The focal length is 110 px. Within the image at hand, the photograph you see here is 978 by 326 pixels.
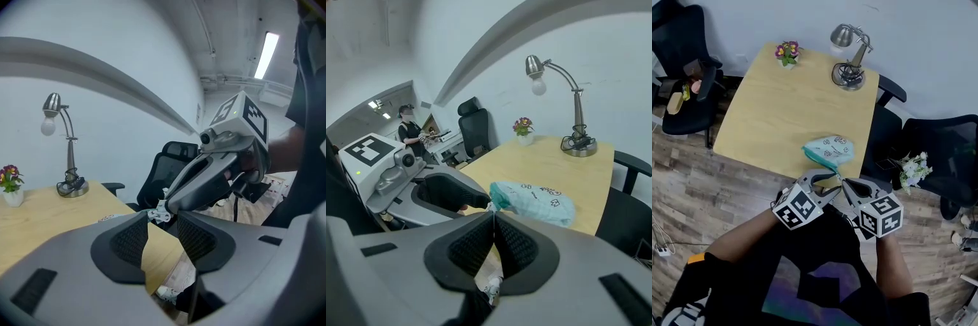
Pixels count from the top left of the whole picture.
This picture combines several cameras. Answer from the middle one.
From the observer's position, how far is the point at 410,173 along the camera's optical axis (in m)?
0.135

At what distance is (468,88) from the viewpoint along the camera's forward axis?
116.1 centimetres

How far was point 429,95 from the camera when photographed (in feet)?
6.466

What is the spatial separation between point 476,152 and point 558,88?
1.033m

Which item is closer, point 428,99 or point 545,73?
point 545,73

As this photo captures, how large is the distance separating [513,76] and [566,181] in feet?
2.708

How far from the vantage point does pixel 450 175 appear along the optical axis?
159 mm

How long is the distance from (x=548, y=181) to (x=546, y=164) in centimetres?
9.7

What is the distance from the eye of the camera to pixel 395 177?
11.4 cm

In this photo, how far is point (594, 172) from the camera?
27.5cm

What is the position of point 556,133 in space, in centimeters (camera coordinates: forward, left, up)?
(71.2, -49.6, 21.3)

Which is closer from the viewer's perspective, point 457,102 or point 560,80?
point 560,80

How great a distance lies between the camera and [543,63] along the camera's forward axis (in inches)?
9.42

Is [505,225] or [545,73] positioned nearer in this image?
[505,225]

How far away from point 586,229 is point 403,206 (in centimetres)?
32.2

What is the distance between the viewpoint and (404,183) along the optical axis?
0.122 m

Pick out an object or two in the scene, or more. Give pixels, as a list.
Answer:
- pouch (533, 201)
- person (411, 128)

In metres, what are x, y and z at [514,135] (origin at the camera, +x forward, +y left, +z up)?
(1.081, -0.253, 0.276)
